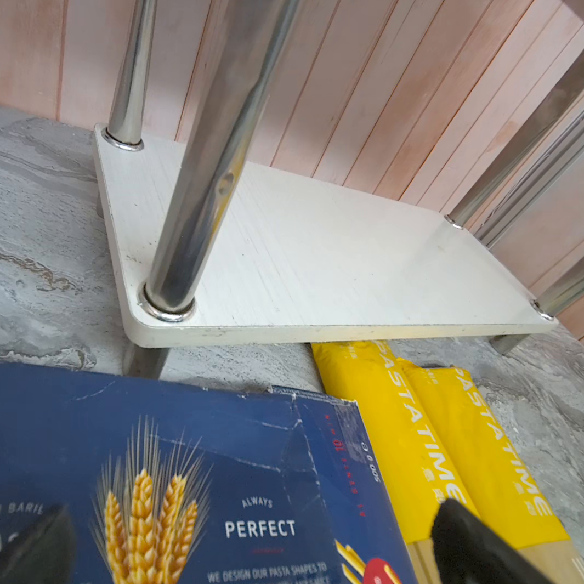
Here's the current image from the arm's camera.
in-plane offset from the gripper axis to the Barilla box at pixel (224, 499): Left 1 cm / down 3 cm.
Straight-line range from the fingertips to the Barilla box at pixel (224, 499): 4 cm.
